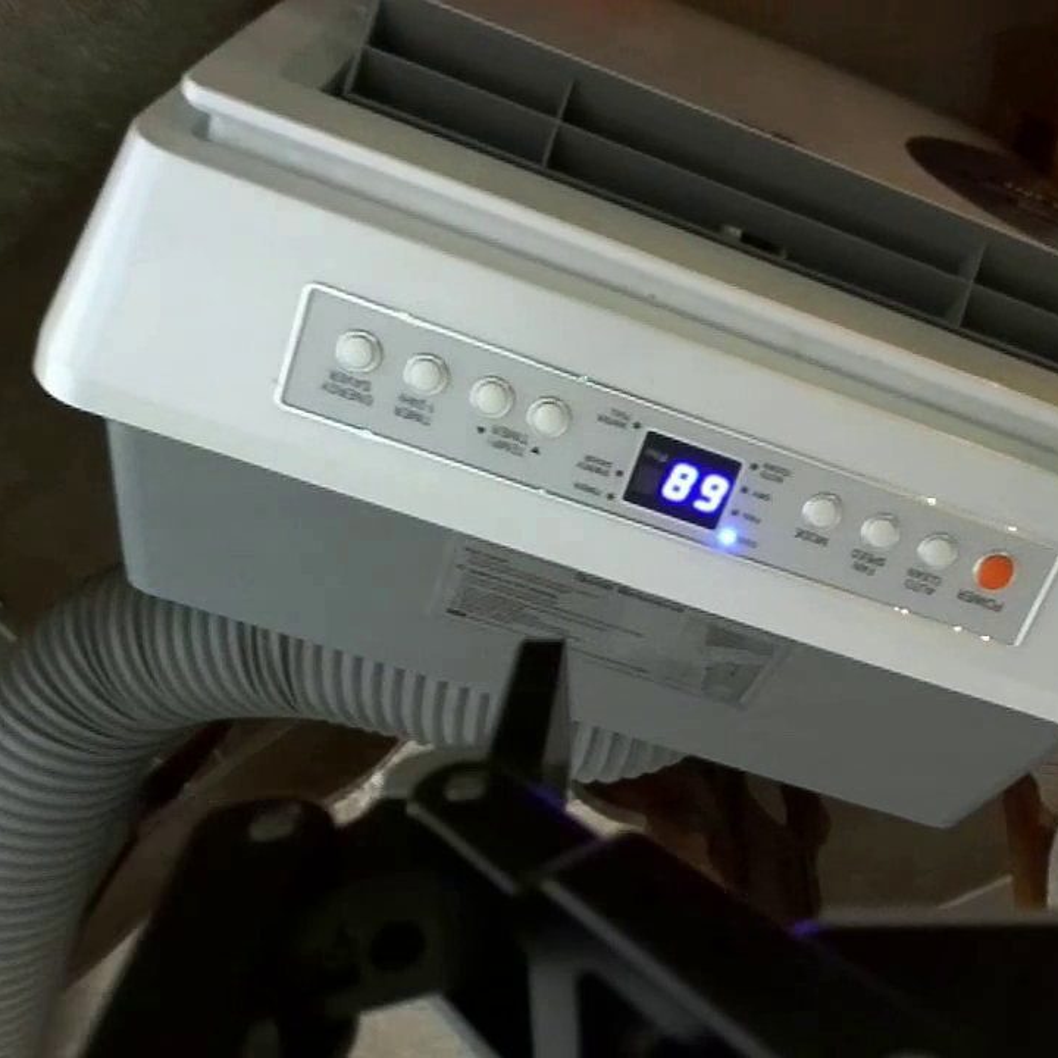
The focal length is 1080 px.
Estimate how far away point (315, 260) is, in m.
0.390
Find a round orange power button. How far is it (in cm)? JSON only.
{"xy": [997, 563], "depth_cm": 44.2}
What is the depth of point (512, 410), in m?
0.410
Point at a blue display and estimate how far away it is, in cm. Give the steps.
Pixel: (684, 479)
Edges: (635, 465), (731, 497)
Size in pixels = sqrt((731 - 635)**2 + (497 - 465)**2) = 101 px
Physical size ~ 4.0 cm
Depth = focal length * physical size / size in pixels = 1080 * 4.0 / 101 = 42.8 cm
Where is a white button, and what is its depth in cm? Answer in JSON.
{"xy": [356, 350], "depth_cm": 39.8}
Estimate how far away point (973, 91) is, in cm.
112.3
